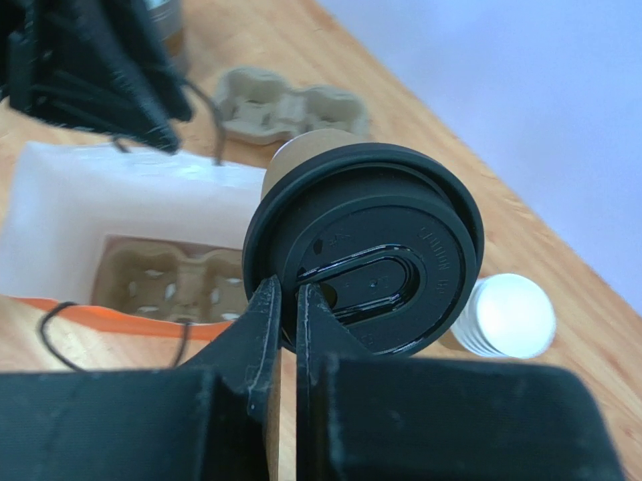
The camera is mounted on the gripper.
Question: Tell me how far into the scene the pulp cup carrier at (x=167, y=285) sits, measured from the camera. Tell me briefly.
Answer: The pulp cup carrier at (x=167, y=285) sits about 54 cm away.

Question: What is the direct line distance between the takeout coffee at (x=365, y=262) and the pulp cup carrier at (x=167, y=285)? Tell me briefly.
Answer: The distance is about 45 cm.

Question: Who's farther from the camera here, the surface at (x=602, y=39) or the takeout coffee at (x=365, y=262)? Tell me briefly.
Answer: The surface at (x=602, y=39) is further.

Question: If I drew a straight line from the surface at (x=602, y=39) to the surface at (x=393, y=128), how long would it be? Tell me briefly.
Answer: Estimated: 28 cm.

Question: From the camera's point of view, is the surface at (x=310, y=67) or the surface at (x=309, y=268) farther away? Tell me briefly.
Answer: The surface at (x=310, y=67) is further away.

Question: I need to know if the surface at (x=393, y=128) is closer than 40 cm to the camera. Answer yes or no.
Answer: no

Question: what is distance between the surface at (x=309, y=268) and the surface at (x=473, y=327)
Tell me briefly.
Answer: Approximately 38 cm.

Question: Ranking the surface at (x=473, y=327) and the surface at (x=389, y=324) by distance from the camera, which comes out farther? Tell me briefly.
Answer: The surface at (x=473, y=327) is more distant.

